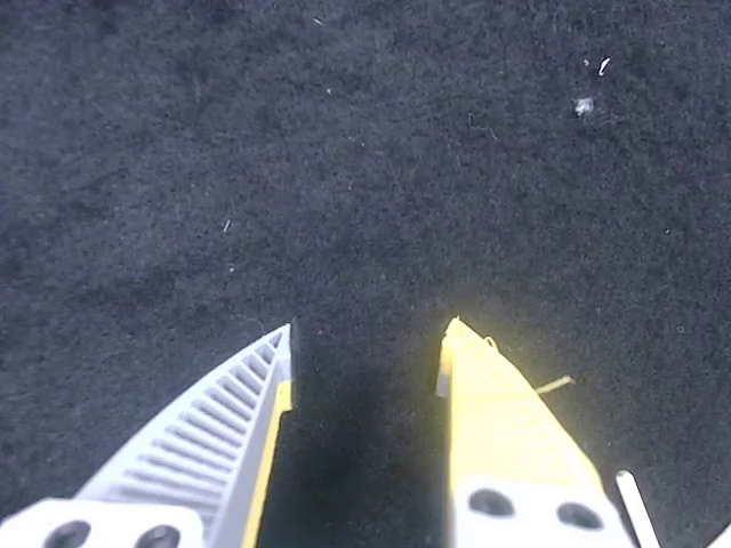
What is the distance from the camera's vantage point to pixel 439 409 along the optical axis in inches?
6.12

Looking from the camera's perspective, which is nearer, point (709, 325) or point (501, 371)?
point (501, 371)

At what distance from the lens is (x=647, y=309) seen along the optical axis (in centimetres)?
18.1

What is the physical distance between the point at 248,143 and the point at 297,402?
2.82 inches

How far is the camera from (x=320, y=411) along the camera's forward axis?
0.472ft

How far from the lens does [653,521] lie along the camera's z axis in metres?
0.178

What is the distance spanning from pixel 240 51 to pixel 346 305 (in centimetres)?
7.5

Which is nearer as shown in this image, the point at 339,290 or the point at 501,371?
the point at 501,371

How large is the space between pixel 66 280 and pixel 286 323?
0.055 meters

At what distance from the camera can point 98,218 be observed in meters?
0.129

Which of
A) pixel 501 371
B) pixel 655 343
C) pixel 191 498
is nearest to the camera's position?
pixel 191 498

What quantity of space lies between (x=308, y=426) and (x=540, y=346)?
0.079 meters

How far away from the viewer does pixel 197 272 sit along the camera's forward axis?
0.135m

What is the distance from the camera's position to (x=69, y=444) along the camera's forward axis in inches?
4.91

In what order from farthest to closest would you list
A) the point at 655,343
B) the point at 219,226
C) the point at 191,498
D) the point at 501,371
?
the point at 655,343, the point at 219,226, the point at 501,371, the point at 191,498

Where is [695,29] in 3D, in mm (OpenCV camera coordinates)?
(128, -89, 193)

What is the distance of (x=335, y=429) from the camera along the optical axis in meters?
0.145

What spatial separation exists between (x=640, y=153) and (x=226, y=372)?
0.523ft

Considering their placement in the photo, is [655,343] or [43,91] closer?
[43,91]

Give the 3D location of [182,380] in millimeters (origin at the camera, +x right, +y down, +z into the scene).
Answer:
(-44, 29, 133)

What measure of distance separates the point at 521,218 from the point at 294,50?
0.283ft

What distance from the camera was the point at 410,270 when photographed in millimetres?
154

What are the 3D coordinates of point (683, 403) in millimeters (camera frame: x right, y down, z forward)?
(117, 48, 183)
